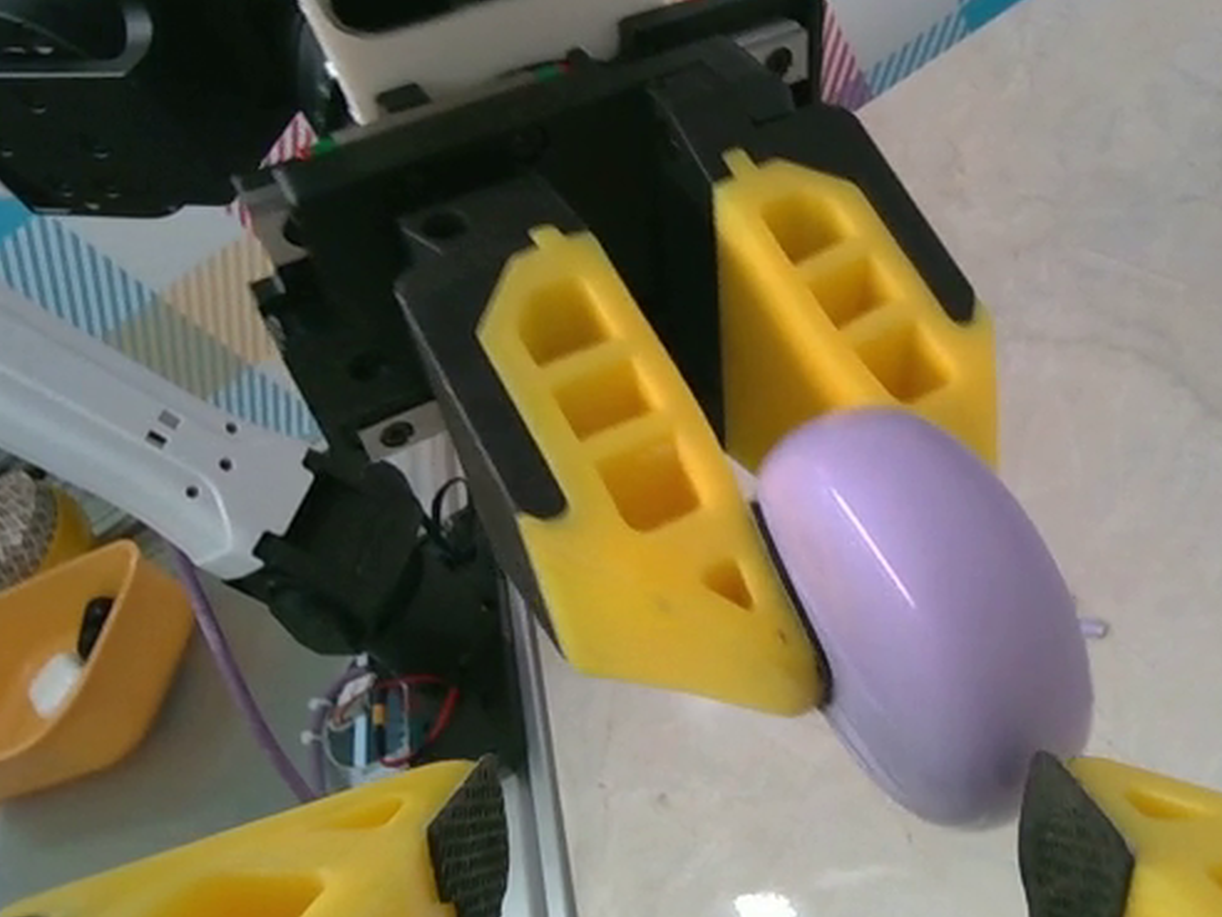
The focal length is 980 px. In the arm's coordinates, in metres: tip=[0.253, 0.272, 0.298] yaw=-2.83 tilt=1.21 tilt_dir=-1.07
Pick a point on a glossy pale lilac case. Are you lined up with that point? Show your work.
Glossy pale lilac case: pixel (932, 590)
Where the gripper would land, going straight down: below the image
Error right in the image ≈ 0.021 m
Error up in the image ≈ 0.015 m
Image right, in the arm's axes = (cos(yaw), sin(yaw)) = (cos(-2.83), sin(-2.83)) = (-0.952, -0.307)
Image up, in the arm's axes = (-sin(yaw), cos(yaw)) = (0.307, -0.952)
Move = error right × image right + error up × image up = 0.021 × (-0.952, -0.307) + 0.015 × (0.307, -0.952) = (-0.015, -0.021) m
Target = tip + move = (0.253, 0.272) + (-0.015, -0.021) = (0.238, 0.251) m
Distance to move = √((-0.015)² + (-0.021)²) = 0.026 m
Lined up (within 0.02 m)? 0.026 ≥ 0.02, so no
